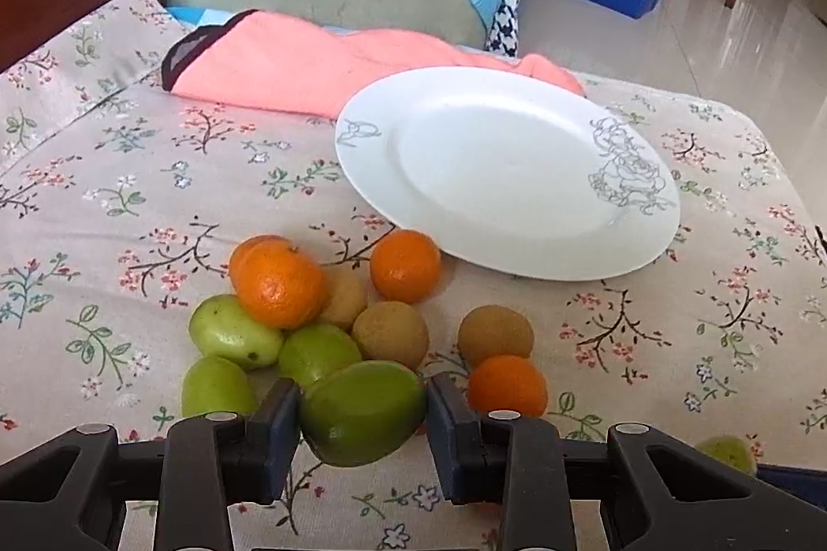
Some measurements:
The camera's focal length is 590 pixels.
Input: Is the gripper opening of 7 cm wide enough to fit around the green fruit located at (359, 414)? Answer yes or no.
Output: yes
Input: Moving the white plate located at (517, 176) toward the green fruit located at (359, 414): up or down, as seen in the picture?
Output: down
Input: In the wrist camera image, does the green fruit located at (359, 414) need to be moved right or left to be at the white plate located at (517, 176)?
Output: right
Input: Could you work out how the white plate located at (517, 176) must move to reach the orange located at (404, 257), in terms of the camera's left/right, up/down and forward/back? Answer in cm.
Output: 7.1 cm to the left, 4.5 cm down, 8.3 cm back
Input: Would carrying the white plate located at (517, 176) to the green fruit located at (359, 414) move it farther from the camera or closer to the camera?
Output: closer
